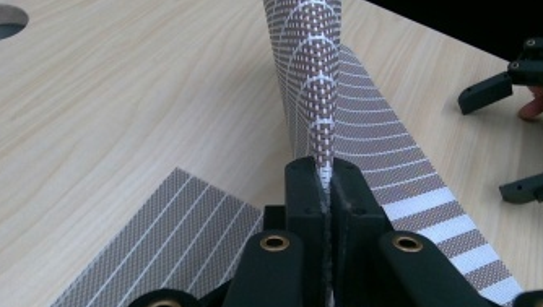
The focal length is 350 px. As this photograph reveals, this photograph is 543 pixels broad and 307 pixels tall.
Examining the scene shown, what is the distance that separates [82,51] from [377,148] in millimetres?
244

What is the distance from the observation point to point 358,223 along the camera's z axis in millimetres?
77

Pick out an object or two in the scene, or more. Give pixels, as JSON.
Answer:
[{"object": "mesh", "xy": [314, 65]}]

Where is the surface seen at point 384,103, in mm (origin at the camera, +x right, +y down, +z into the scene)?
(93, -41, 288)

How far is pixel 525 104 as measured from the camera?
307mm

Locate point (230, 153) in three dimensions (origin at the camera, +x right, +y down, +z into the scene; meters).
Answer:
(-0.028, 0.000, 0.243)

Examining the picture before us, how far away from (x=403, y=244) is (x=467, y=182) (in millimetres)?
212

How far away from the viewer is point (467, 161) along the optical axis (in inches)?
10.30

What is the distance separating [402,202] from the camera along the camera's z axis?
9.11 inches

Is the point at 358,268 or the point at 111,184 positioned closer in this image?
the point at 358,268

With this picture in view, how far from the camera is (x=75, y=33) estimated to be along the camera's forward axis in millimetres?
300

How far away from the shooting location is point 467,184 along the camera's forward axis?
0.817ft

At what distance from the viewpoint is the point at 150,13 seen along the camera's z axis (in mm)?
327

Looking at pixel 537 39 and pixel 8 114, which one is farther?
pixel 537 39

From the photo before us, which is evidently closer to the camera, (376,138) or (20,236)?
(20,236)

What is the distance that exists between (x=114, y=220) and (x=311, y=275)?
0.524 ft

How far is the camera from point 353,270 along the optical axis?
80 mm

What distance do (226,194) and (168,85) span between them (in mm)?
107
